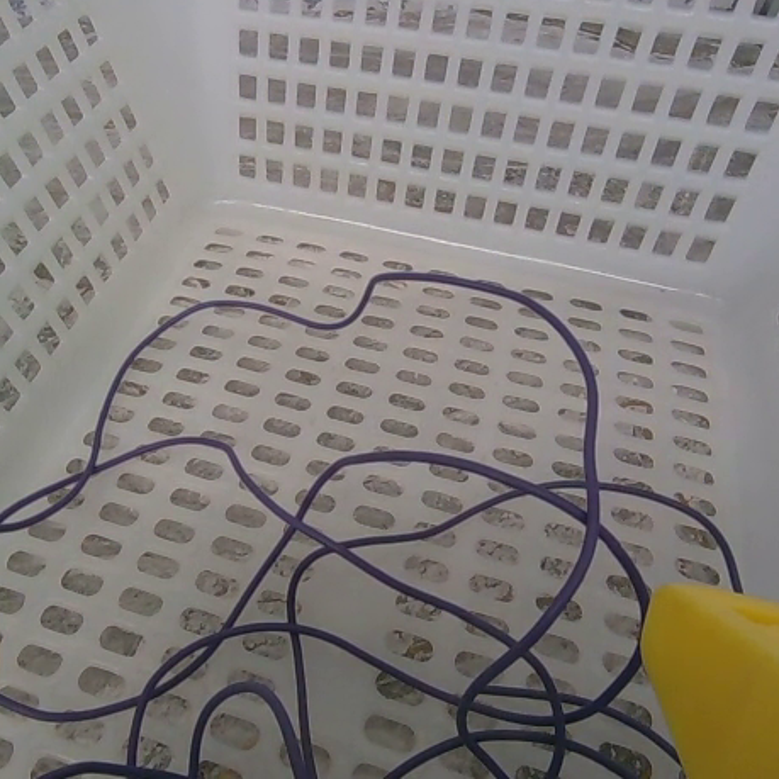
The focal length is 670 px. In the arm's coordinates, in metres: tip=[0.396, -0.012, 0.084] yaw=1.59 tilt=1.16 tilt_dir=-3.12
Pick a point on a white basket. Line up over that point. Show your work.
White basket: at (182, 133)
Where the gripper would land: (320, 731)
Gap right in the image ≈ -0.044 m
Gap up in the image ≈ 0.175 m
Image right, in the arm's axes = (cos(yaw), sin(yaw)) = (cos(1.59), sin(1.59)) = (-0.019, 1.000)
Image up, in the arm's axes = (-sin(yaw), cos(yaw)) = (-1.000, -0.019)
Move = gap right * image right + gap up * image up = -0.044 * (-0.019, 1.000) + 0.175 * (-1.000, -0.019) = (-0.174, -0.047) m
Goal = tip + move = (0.396, -0.012) + (-0.174, -0.047) = (0.222, -0.059) m
Length of the move = sqrt((-0.174)^2 + (-0.047)^2) = 0.180 m
Lined up already (within 0.02 m)? 0.180 >= 0.02, so no
